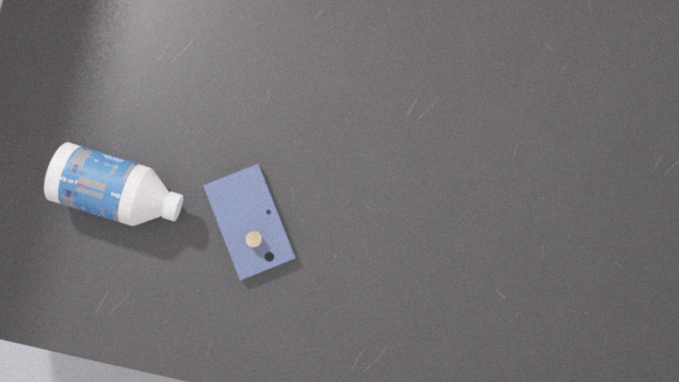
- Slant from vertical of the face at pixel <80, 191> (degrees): 68 deg
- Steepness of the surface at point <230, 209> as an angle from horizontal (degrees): 0 deg
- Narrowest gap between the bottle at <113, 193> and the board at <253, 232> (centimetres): 3 cm
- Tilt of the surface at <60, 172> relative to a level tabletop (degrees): 1 deg
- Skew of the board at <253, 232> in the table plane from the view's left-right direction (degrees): 68 deg
